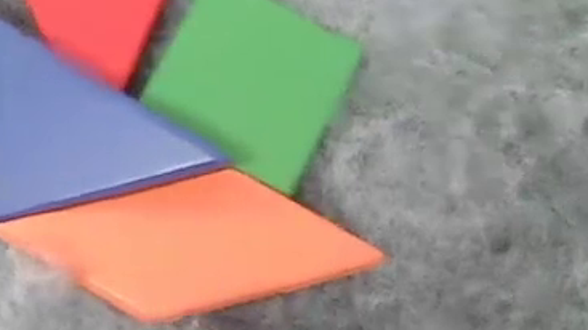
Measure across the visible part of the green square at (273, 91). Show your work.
Physical size: about 3.6 cm
Opposite edges: (173, 38), (330, 122)
Size in pixels = sqrt((330 - 173)^2 + (122 - 38)^2) = 178 px
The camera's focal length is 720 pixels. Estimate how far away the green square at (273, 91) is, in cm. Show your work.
Distance = focal length * physical size / size in pixels = 720 * 3.6 / 178 = 14.6 cm
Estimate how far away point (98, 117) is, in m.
0.13
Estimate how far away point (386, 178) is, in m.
0.15
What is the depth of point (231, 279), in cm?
13.5
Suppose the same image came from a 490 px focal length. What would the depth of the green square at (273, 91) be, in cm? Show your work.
Distance = focal length * physical size / size in pixels = 490 * 3.6 / 178 = 9.9 cm
